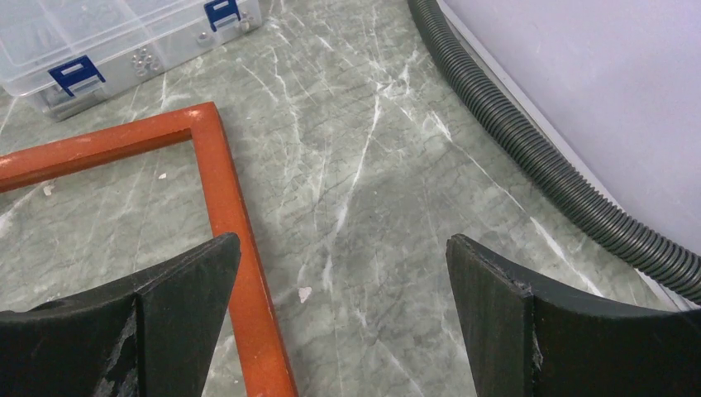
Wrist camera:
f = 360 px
Question: how far to the hose at (529, 157) from the fingertips
A rough figure will do.
Answer: 6 inches

